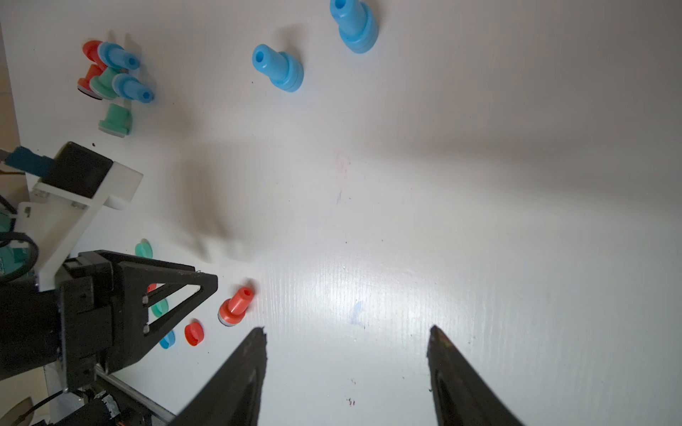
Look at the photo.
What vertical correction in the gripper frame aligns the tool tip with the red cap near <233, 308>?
The gripper should go 10.9 centimeters down.
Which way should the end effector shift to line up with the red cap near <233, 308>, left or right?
My answer: left.
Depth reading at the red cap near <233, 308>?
That's 24.8 centimeters.
